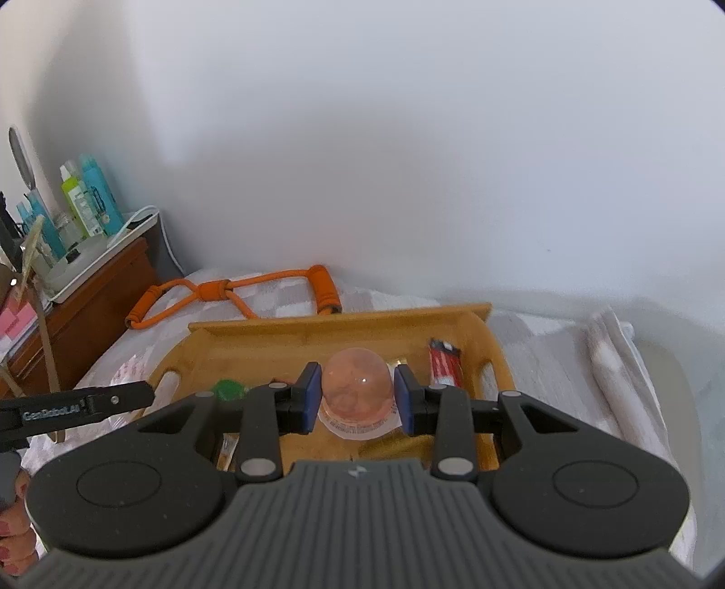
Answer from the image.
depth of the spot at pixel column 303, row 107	13.9 inches
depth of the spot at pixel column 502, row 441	3.1 inches
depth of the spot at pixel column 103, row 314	20.0 inches
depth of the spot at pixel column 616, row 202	10.2 inches
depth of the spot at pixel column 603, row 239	11.4 inches
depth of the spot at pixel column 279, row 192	17.8 inches
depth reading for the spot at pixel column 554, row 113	9.6 inches
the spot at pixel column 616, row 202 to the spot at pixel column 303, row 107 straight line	14.2 inches
